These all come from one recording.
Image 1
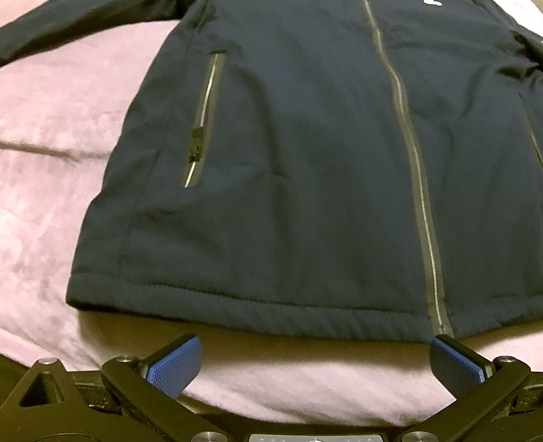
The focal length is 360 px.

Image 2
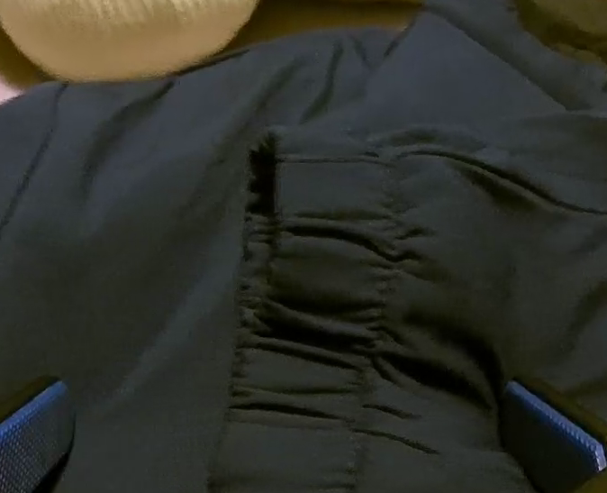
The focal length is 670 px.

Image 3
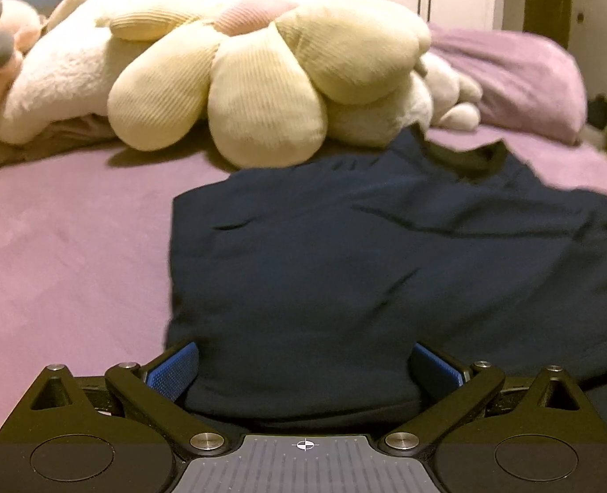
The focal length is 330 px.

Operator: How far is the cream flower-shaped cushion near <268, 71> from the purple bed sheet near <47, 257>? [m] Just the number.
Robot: 0.312
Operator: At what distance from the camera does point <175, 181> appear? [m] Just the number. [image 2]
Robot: 0.179
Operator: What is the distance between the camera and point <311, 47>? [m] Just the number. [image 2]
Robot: 0.244
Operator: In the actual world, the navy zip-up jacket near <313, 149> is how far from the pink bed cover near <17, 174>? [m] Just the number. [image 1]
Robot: 0.252
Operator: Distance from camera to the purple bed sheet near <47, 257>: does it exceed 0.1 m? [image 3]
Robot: yes
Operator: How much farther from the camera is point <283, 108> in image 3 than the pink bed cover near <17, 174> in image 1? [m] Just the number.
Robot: 0.106
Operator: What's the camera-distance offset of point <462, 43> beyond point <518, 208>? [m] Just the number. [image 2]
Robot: 0.077
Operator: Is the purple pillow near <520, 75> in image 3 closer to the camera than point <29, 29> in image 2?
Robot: no
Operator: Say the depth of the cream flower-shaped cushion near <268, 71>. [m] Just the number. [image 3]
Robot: 0.347
